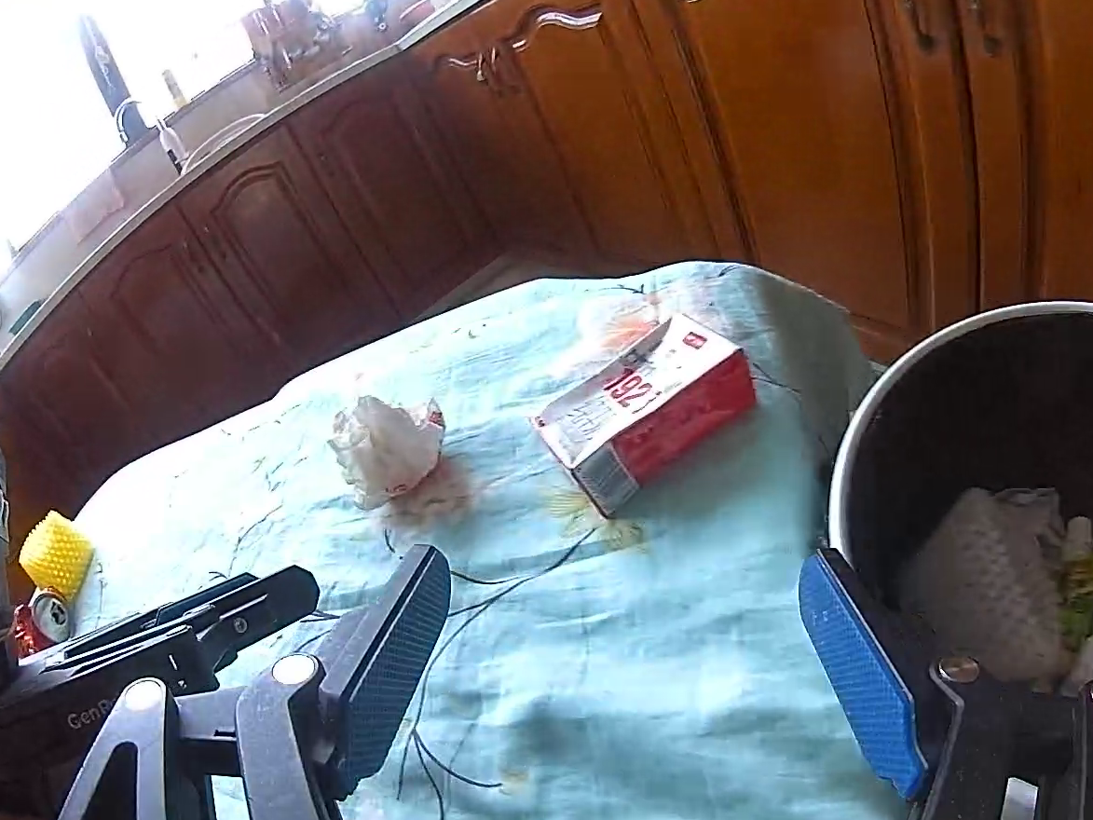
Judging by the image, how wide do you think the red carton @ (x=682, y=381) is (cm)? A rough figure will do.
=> 5 cm.
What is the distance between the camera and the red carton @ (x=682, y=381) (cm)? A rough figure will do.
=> 21 cm.
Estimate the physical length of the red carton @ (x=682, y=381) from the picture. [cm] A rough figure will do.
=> 8 cm.
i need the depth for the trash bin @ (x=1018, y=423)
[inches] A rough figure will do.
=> 8 in.
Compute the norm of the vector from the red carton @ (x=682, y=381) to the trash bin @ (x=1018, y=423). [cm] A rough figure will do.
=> 15 cm.
